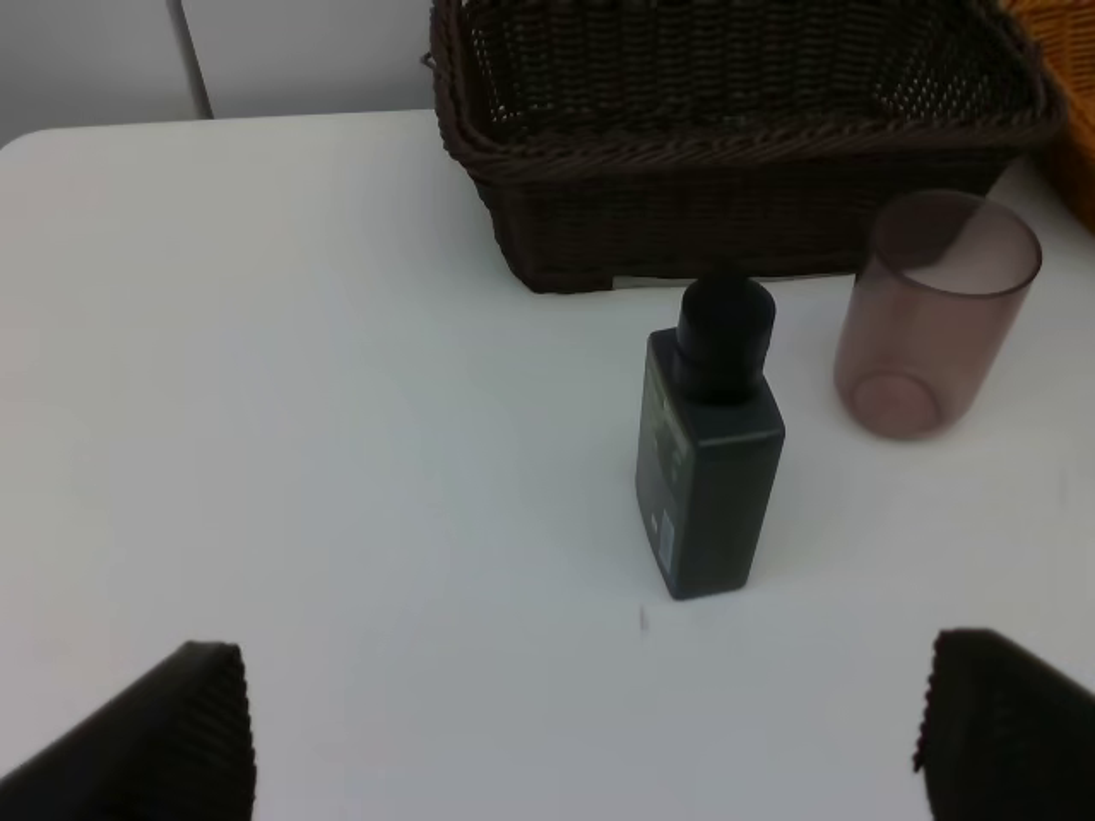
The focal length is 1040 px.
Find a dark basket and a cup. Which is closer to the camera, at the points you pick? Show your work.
Dark basket: at (736, 146), depth: about 46.5 cm
Cup: at (933, 312), depth: about 42.0 cm
Depths: 42.0 < 46.5
Answer: cup
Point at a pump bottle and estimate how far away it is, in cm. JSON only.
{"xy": [709, 450], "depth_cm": 35.6}
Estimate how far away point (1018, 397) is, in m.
0.503
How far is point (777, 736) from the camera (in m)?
0.393
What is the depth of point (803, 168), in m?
0.482
